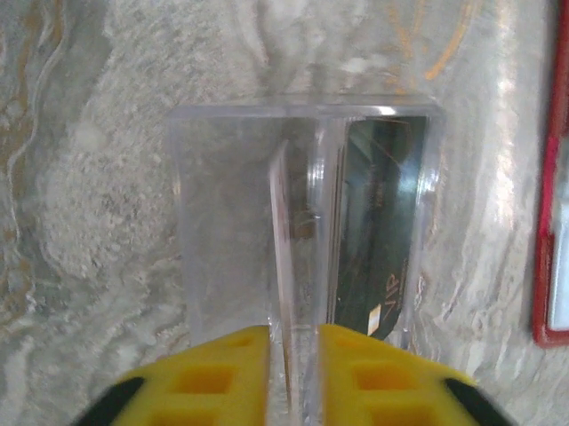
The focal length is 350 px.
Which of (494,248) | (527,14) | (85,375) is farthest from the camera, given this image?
(85,375)

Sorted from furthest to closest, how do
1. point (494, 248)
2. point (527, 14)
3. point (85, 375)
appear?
1. point (85, 375)
2. point (494, 248)
3. point (527, 14)

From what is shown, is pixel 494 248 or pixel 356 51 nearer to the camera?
pixel 356 51

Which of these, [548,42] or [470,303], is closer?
[548,42]

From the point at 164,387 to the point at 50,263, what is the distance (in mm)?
127

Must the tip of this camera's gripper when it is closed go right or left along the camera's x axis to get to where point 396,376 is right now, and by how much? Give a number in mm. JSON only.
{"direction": "right", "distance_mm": 20}

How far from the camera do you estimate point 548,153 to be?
137 mm

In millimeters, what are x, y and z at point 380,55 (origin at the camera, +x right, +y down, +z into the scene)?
(33, -58, 127)

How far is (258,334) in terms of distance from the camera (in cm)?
8.2

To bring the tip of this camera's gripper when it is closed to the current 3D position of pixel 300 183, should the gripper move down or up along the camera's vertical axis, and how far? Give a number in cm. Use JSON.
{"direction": "up", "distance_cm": 4.7}

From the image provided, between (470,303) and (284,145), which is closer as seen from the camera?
(284,145)

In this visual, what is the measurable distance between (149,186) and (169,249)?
29 millimetres

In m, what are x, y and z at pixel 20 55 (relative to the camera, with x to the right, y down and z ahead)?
(-0.098, -0.058, 0.126)

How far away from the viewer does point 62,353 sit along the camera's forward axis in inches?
6.79

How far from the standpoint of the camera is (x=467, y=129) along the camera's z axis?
13.6 centimetres

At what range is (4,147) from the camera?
137mm

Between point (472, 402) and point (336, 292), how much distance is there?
0.187 feet

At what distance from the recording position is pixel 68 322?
166 mm

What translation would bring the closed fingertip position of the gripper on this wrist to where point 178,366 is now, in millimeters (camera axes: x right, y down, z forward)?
(-23, -5, -25)

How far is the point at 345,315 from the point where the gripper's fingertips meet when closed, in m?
0.029

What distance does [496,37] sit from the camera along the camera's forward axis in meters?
0.125

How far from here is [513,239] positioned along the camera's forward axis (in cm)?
15.2

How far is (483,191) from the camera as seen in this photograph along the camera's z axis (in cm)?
14.5

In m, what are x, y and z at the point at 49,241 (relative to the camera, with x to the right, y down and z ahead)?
(-0.105, 0.012, 0.151)

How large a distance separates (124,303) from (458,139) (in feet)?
0.534

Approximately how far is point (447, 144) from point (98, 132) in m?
0.138

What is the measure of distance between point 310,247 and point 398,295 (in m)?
0.039
